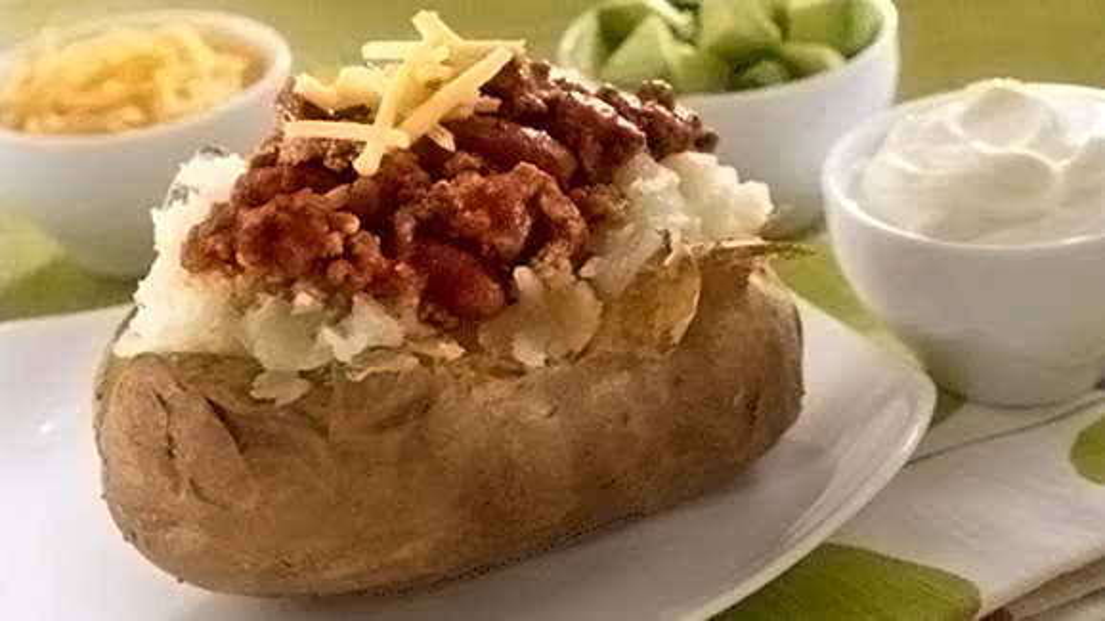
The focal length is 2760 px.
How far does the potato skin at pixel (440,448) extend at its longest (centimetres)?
12.5
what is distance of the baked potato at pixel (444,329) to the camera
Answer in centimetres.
48.4
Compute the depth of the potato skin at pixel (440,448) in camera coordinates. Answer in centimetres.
48.5
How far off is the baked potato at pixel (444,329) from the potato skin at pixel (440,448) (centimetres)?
2.1
